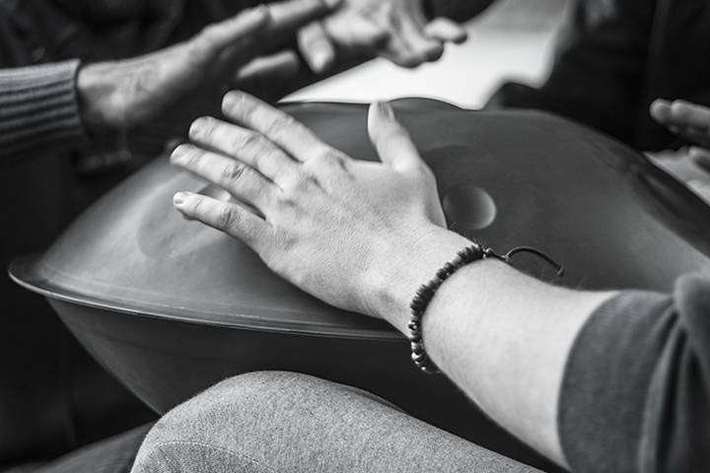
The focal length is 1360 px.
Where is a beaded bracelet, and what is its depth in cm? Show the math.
Pixel: (437, 283)
Edge pixels: (409, 334), (532, 247)
Size in pixels = sqrt((532 - 409)**2 + (334 - 247)**2) = 151 px
Physical size ~ 7.5 cm
Distance from the camera = focal length * physical size / size in pixels = 1360 * 7.5 / 151 = 67.5 cm
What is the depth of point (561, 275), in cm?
76.1
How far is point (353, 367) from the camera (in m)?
0.760
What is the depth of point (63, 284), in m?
0.827
